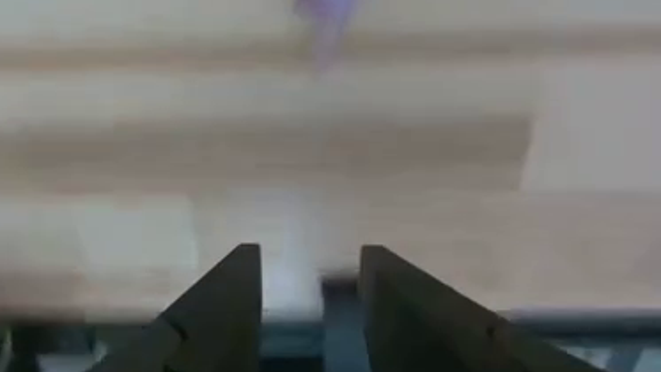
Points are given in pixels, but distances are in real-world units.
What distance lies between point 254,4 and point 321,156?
0.050 meters

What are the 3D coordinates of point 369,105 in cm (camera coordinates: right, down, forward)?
(1.0, -2.3, 16.3)

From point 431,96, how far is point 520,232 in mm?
60

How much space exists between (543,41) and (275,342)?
141mm

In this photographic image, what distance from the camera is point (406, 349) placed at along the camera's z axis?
0.084m

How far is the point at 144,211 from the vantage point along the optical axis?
18.2 cm

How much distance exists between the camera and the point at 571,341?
228 mm

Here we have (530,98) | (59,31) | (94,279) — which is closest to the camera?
(59,31)

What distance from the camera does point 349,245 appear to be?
0.637 feet

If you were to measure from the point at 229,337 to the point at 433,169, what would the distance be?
0.119 metres

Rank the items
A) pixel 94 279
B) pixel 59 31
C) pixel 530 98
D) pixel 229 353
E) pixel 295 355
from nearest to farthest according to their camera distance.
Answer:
pixel 229 353 < pixel 59 31 < pixel 530 98 < pixel 94 279 < pixel 295 355

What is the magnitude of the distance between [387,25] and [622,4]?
0.188ft

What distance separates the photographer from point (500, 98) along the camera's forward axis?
0.164 m

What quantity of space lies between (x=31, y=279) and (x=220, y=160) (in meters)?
0.090

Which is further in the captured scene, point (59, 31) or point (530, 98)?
point (530, 98)

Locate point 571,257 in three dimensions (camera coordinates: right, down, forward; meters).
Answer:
(0.078, 0.023, 0.201)

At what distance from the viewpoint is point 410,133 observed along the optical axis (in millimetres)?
169

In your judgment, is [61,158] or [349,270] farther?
[349,270]

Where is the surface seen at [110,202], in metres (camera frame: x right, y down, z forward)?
(-0.071, 0.006, 0.179)

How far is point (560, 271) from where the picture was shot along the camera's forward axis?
205 mm

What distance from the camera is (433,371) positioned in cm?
7.5

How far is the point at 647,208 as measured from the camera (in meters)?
0.190

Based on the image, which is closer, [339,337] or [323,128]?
[323,128]
